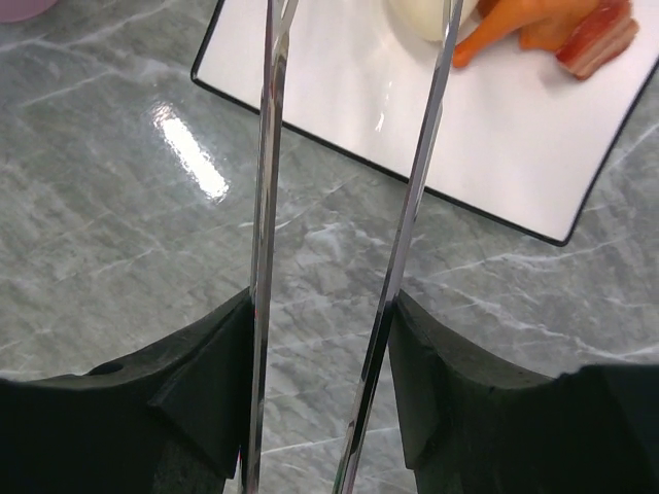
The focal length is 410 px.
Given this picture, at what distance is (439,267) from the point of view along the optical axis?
0.25 meters

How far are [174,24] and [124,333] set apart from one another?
0.628 feet

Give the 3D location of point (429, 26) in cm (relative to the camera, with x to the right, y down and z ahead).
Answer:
(4.3, -10.1, 18.5)

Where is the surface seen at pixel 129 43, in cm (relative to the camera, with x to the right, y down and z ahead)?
(-11.6, -11.2, 22.3)

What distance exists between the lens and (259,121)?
22.6 cm

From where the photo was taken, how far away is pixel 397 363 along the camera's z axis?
0.381ft

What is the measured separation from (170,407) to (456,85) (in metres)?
0.20

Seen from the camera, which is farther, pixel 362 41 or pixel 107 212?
pixel 107 212

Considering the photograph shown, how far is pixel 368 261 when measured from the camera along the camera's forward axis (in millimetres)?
248

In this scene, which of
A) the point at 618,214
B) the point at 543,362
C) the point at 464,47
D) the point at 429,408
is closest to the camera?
the point at 429,408

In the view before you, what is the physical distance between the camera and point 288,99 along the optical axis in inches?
8.26

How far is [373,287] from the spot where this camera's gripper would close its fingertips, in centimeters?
10.6

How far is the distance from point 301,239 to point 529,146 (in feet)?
0.45

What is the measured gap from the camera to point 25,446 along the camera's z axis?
42mm

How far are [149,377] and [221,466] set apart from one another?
0.141 ft

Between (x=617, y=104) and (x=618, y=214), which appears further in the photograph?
(x=618, y=214)

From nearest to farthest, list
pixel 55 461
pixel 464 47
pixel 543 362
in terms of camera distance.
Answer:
pixel 55 461 < pixel 464 47 < pixel 543 362

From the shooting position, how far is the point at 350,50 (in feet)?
0.68

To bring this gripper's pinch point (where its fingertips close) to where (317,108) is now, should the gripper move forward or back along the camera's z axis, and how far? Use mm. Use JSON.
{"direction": "forward", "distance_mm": 63}

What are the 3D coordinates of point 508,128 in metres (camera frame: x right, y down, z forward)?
(0.091, -0.062, 0.214)

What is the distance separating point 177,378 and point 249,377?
5.6cm

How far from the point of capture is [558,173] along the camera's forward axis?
213 millimetres

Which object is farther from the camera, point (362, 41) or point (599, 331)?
point (599, 331)

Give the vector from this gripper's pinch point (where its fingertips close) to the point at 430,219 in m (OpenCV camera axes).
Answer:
(0.061, -0.033, 0.092)

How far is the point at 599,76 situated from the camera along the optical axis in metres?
0.21

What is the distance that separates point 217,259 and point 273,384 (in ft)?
0.30

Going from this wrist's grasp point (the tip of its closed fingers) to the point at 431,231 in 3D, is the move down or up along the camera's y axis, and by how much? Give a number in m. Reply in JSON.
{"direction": "up", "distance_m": 0.027}
